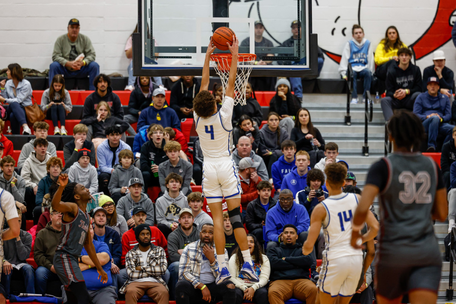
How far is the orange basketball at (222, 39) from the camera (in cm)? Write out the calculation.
Edges: (223, 26), (223, 50)
Real span ≈ 30.2 cm
Span in the image = 50 - 26 = 24 px
Focal length ≈ 1060 px
Distance = focal length × real span / span in the image = 1060 × 30.2 / 24 = 1333.8 cm
